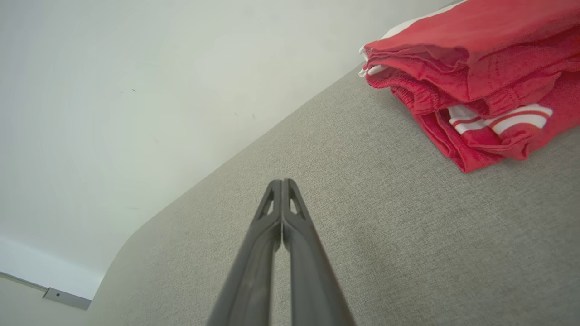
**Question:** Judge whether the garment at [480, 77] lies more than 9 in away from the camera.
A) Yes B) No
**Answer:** B

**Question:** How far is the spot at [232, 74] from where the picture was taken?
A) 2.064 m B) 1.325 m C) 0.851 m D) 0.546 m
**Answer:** D

